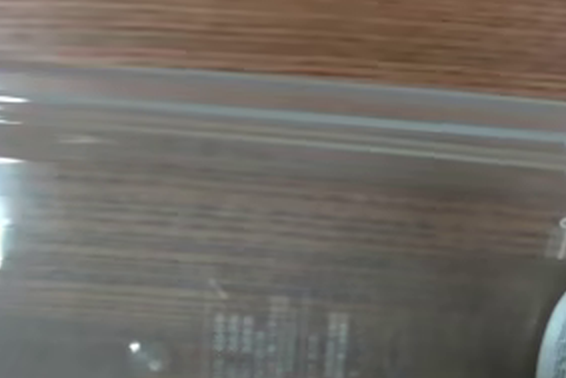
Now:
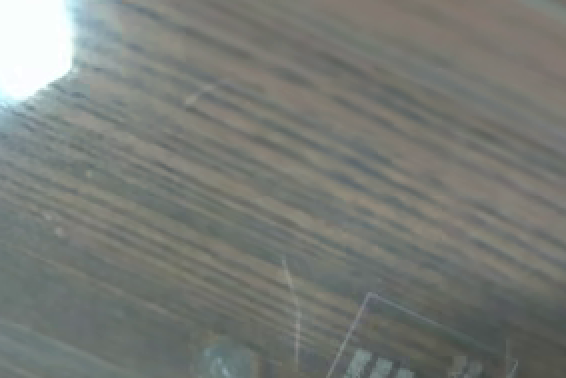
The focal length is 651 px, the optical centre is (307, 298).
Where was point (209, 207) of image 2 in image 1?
[127, 270]
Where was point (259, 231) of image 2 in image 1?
[160, 273]
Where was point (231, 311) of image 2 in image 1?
[162, 325]
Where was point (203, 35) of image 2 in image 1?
[90, 177]
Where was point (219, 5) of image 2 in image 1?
[93, 159]
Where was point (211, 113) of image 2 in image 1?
[110, 217]
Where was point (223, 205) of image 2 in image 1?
[135, 265]
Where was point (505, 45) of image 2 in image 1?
[252, 124]
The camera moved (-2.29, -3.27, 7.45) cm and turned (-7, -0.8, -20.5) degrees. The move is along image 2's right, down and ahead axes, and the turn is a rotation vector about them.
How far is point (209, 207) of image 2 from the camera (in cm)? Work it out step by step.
Match in image 1: (127, 270)
Lens distortion: small
Corrected for the turn = (127, 270) rotated by (7, 0.8, 20.5) degrees = (169, 130)
Shift in y = 130 - 207 = -77 px
Pixels from centre = 130 - 298 = -168 px
Depth = (focal length * move down - pixels from centre * move ahead) / shift = (651 * (-3.27) - (-168) * 7.45) / (-77) = (-2128.77 - (-1251.6)) / (-77) = -877.17 / (-77) = 11.4 cm
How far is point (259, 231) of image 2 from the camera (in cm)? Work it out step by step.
Match in image 1: (160, 273)
Lens distortion: small
Corrected for the turn = (160, 273) rotated by (7, 0.8, 20.5) degrees = (199, 145)
Shift in y = 145 - 231 = -86 px
Pixels from centre = 145 - 298 = -153 px
Depth = (focal length * move down - pixels from centre * move ahead) / shift = (651 * (-3.27) - (-153) * 7.45) / (-86) = (-2128.77 - (-1139.85)) / (-86) = -988.92 / (-86) = 11.5 cm
